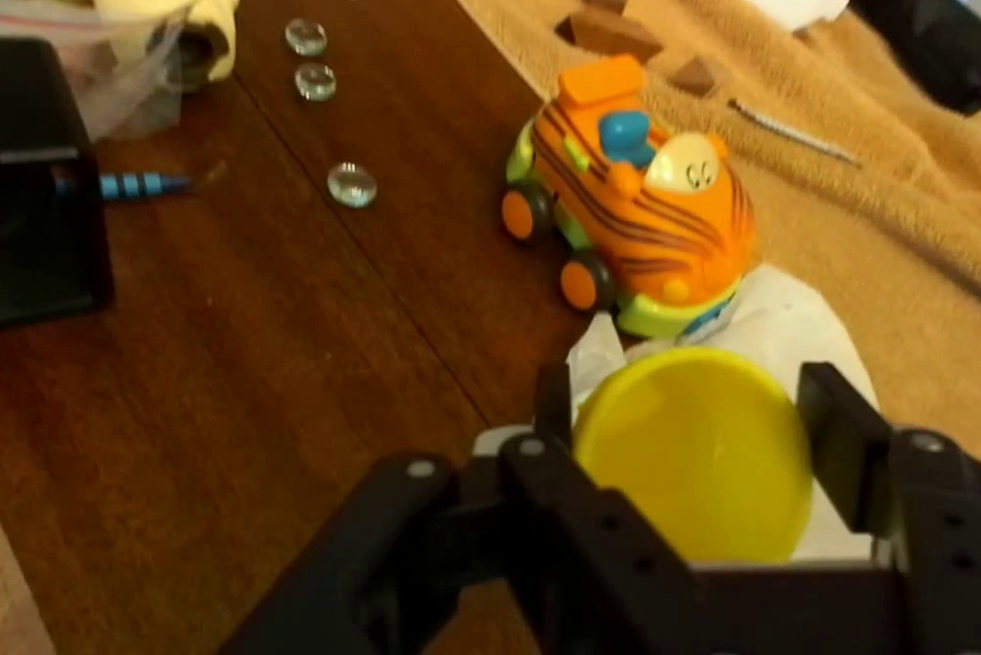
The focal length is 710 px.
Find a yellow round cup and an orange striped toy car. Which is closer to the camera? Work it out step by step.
Yellow round cup: pixel (701, 471), depth ≈ 16.2 cm
Orange striped toy car: pixel (646, 217), depth ≈ 28.9 cm
Compare the depths: 16.2 < 28.9
Answer: yellow round cup
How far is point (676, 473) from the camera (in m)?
0.16
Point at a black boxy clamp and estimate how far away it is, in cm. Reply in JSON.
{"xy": [6, 217], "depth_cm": 20.1}
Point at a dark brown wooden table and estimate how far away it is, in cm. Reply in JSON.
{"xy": [320, 373], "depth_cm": 25.6}
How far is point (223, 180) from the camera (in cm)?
29.2
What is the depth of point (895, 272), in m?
0.42
